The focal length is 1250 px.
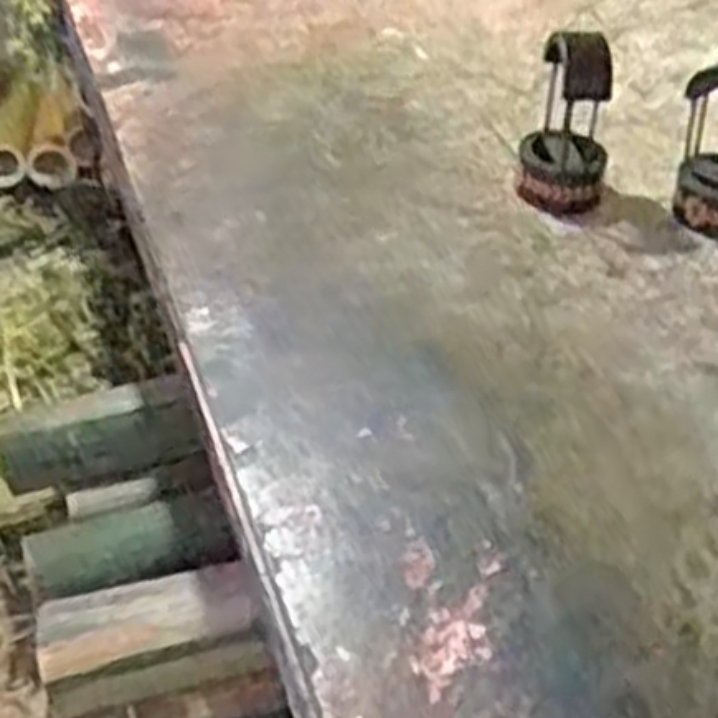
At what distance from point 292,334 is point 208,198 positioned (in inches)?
6.76

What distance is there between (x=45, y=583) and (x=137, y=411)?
21.0cm

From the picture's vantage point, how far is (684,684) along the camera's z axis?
1.865 feet

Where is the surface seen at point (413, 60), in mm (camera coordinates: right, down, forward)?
(47, -257, 1058)

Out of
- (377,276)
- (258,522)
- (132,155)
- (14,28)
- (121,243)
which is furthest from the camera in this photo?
(121,243)

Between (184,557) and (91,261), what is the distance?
63.4 centimetres

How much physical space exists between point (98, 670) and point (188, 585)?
3.32 inches

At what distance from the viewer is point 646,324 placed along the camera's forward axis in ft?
2.549

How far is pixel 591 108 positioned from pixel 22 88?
3.036 feet

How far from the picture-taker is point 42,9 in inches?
53.40

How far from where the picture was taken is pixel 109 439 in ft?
3.882

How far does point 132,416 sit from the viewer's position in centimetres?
118.2

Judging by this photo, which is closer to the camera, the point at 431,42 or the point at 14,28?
the point at 431,42

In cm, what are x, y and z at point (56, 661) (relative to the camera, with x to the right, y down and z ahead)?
(-21.0, 21.0, 89.8)

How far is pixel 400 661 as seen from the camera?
58.7 cm

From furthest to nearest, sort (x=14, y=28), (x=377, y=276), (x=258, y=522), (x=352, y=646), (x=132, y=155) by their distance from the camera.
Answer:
(x=14, y=28)
(x=132, y=155)
(x=377, y=276)
(x=258, y=522)
(x=352, y=646)

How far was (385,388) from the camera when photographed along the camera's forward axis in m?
0.723

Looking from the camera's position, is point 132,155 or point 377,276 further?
point 132,155

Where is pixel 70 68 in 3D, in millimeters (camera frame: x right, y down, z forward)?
(-349, -351, 1507)

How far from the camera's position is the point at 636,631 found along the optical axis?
59.1 cm

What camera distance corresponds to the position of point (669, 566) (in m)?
0.621

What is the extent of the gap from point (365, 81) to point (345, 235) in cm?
23.5

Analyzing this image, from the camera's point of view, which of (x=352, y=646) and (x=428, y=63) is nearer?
(x=352, y=646)
